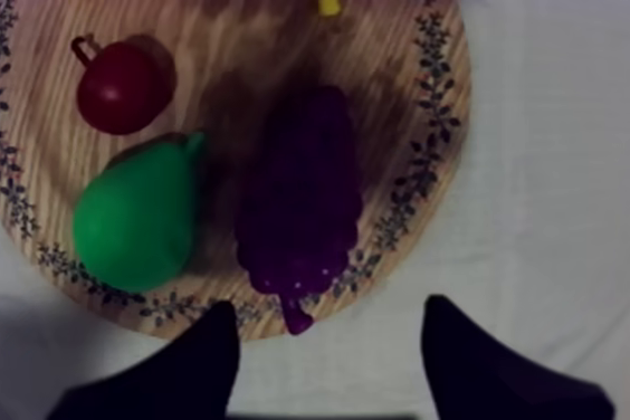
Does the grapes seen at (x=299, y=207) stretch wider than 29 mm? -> yes
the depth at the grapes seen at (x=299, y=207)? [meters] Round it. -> Maybe 0.21 m.
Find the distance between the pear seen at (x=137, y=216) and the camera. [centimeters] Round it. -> About 18 cm from the camera.
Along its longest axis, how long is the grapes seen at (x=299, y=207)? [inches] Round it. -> It measures roughly 4 in.
